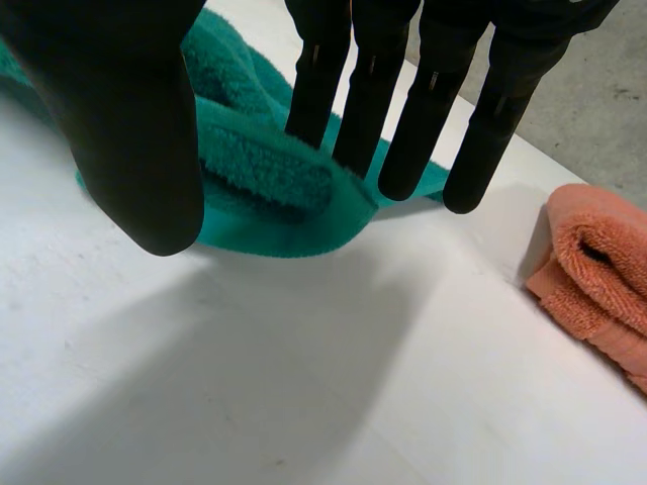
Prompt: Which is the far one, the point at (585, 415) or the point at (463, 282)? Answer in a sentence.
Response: The point at (463, 282) sits farther back.

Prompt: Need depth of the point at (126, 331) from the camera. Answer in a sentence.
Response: Its depth is about 12.8 centimeters.

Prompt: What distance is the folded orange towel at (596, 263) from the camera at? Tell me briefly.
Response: Around 20.8 centimeters.

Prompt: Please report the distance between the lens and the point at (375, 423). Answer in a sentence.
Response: I'd estimate 14.2 centimeters.

